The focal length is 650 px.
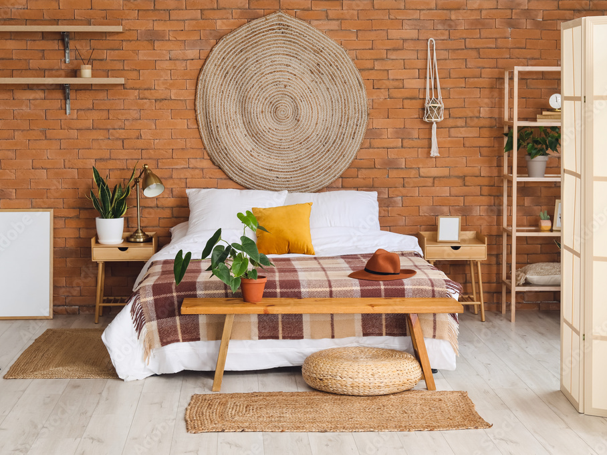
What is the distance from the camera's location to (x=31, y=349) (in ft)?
13.0

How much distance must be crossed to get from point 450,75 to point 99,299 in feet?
10.0

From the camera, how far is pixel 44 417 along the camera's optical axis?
9.67 feet

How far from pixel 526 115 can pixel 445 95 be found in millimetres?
645

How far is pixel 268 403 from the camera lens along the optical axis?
305cm

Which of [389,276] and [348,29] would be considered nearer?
[389,276]

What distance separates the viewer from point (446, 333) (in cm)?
343

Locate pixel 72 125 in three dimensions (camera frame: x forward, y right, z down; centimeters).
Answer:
(481, -171, -75)

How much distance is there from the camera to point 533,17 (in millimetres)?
4827

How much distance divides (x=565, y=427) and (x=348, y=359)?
102cm

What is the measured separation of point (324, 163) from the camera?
4889 mm

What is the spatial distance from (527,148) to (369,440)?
2.75 meters

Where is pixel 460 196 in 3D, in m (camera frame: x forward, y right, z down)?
(4.95, 1.21, -0.24)

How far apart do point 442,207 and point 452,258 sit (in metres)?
0.53

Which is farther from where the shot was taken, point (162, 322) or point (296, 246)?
point (296, 246)

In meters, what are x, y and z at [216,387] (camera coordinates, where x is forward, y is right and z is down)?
(3.27, -0.44, 0.80)

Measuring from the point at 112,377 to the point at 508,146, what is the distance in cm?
314

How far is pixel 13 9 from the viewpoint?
471 cm

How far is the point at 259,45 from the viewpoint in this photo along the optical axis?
4767 millimetres

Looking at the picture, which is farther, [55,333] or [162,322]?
[55,333]

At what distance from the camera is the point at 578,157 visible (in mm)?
2912
